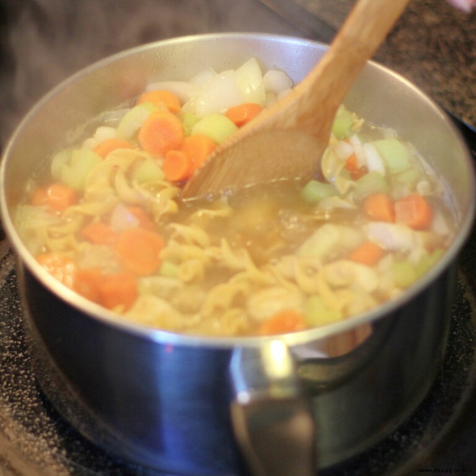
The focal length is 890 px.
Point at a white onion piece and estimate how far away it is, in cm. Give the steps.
Pixel: (251, 82)
Opposite edges: (246, 61), (257, 103)
Size in pixels = sqrt((257 - 246)^2 + (103 - 61)^2) = 43 px
True size ≈ 2.4 cm
Distance from the camera = focal length * true size / size in pixels = 890 * 2.4 / 43 = 49.7 cm
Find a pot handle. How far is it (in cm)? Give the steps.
Pixel: (272, 412)
Opposite edges: (255, 348), (288, 475)
Size in pixels = sqrt((288 - 255)^2 + (475 - 348)^2) = 131 px
True size ≈ 4.6 cm
Distance from the camera = focal length * true size / size in pixels = 890 * 4.6 / 131 = 31.3 cm
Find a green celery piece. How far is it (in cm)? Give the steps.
Pixel: (215, 127)
Opposite edges: (192, 127), (237, 128)
Size in pixels = sqrt((237 - 192)^2 + (128 - 127)^2) = 45 px
True size ≈ 2.4 cm
Distance from the camera = focal length * true size / size in pixels = 890 * 2.4 / 45 = 47.5 cm
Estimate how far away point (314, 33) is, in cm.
55.5
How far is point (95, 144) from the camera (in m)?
0.485
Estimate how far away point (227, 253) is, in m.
0.418
